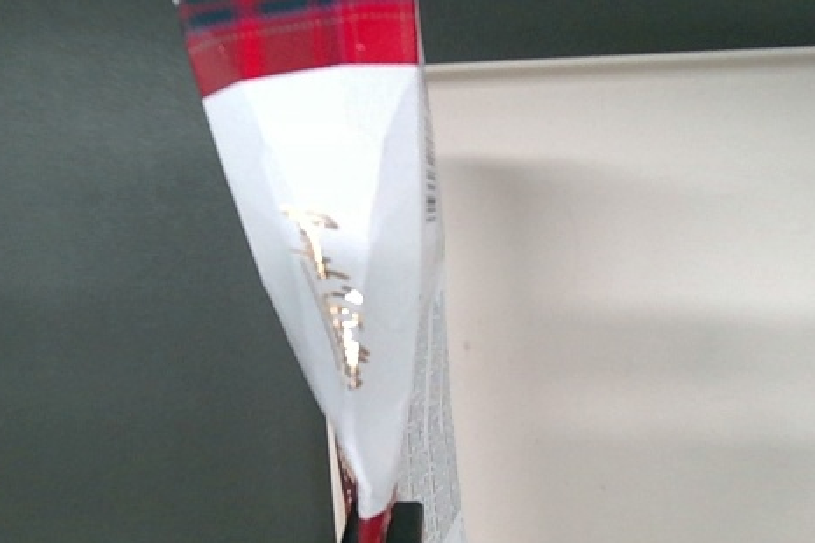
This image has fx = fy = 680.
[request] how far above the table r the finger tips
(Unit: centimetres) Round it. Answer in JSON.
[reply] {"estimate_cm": 17}
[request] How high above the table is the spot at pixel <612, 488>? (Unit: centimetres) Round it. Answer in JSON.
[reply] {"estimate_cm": 0}
